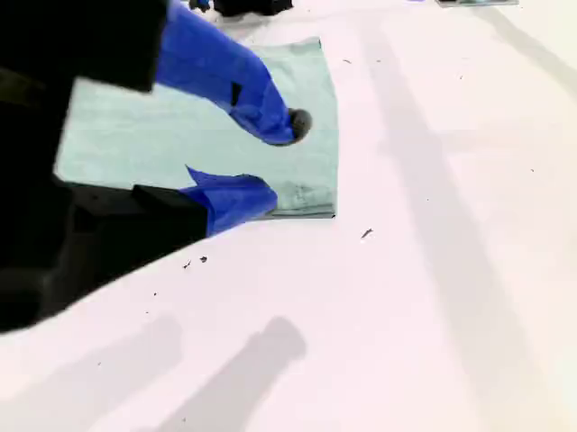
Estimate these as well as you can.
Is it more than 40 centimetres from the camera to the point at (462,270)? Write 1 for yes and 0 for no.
0
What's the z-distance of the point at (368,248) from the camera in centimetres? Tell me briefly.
17.2 centimetres or so.
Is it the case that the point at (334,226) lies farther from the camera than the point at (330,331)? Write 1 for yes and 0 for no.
1
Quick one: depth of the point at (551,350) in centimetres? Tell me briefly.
13.5 centimetres.
